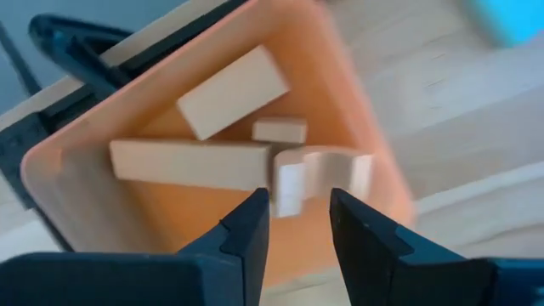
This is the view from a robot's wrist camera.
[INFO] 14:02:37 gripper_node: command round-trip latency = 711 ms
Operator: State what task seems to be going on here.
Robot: A gripper seems to be picking up or placing a block in a container of wooden blocks.
Operator: Let me know the depth of the spot at pixel (x=488, y=83).
Robot: Somewhere near 166 millimetres.
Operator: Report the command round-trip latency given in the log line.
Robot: 711 ms
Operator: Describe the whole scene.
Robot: A black gripper reaches over an orange container holding several pale wooden blocks of different shapes. The container sits on a light surface, with black hardware at the upper left and a blurry bright blue object at the upper right. The image is somewhat blurred.
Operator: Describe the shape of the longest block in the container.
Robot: It is a long, straight rectangular bar.
